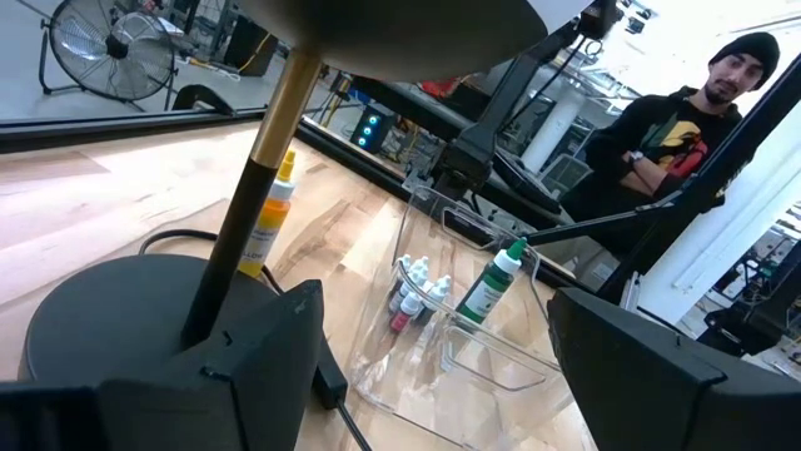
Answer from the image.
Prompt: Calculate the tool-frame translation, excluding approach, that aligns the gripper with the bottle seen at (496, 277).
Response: right 7.7 cm, down 12.0 cm

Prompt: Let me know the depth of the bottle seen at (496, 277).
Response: 39.0 cm

